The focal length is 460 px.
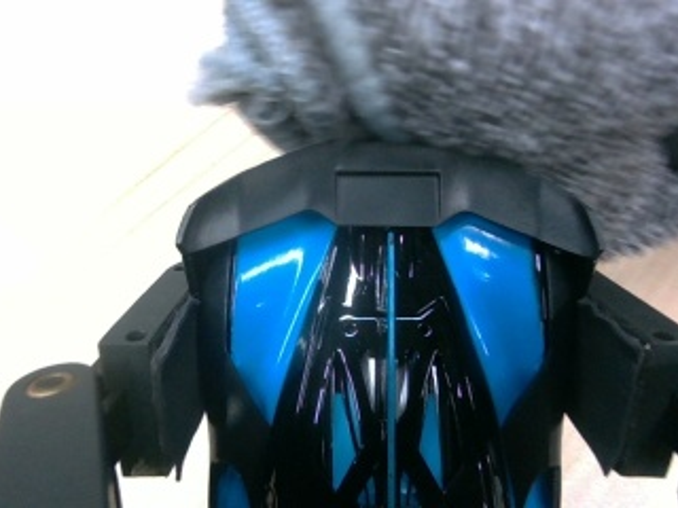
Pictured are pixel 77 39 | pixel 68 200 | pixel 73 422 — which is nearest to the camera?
pixel 73 422

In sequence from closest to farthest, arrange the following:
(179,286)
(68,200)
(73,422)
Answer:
(73,422) → (179,286) → (68,200)

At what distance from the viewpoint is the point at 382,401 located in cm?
7.0

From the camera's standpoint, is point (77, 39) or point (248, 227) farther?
point (77, 39)

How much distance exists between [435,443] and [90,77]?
200 mm

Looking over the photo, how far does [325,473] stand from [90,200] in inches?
5.99

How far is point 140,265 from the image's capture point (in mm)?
169

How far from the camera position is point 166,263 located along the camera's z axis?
170 mm

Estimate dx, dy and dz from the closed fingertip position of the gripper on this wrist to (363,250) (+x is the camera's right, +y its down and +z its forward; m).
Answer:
(-0.003, -0.008, -0.041)

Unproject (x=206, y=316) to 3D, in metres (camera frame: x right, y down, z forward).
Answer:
(-0.021, 0.010, 0.073)

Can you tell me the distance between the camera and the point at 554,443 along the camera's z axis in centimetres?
7.4

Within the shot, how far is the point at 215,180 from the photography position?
18.1 cm

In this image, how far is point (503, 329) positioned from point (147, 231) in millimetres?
143

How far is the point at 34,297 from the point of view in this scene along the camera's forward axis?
164mm

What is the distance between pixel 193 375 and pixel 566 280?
0.061 meters

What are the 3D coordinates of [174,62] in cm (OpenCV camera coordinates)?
(-7.1, -8.3, 19.6)

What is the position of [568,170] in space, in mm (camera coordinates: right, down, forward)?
(39, -14, 79)

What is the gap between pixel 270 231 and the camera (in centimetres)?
7.3

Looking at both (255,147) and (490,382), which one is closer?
(490,382)

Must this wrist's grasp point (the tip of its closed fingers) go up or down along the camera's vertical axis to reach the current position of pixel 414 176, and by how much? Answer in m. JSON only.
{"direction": "up", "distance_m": 0.019}

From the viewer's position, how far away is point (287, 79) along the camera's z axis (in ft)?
0.246

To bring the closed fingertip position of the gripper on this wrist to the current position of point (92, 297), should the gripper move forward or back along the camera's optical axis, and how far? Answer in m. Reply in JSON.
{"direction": "forward", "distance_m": 0.051}

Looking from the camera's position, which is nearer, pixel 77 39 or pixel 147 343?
pixel 147 343

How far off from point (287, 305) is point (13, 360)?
13.8 centimetres

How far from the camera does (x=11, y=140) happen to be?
181 millimetres

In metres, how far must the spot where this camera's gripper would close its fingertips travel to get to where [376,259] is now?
0.042

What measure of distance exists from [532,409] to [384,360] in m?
0.025
